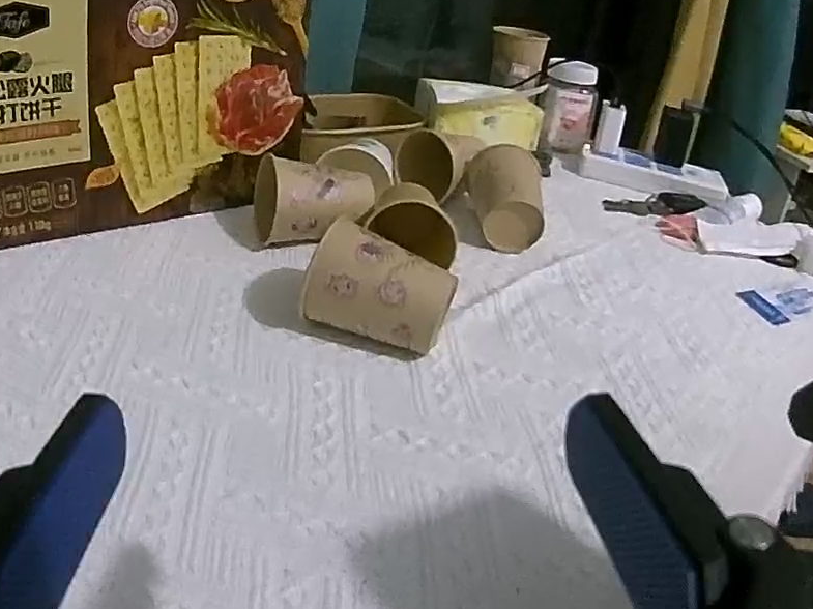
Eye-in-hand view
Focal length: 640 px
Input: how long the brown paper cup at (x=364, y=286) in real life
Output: 8.6 cm
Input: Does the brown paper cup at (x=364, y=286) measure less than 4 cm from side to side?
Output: no
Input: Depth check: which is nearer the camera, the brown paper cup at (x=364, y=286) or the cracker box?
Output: the brown paper cup
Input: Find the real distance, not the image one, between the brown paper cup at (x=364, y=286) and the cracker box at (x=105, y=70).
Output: 25.5 cm
